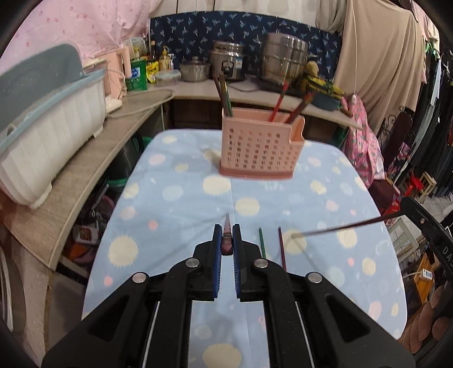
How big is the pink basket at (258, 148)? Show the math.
Real size ≈ 15.8 cm
Edges: (260, 178), (265, 110)
Size in pixels = √((265 − 260)² + (178 − 110)²) = 68 px
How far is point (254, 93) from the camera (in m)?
0.805
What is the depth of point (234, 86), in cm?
87.0
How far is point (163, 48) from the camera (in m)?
0.850
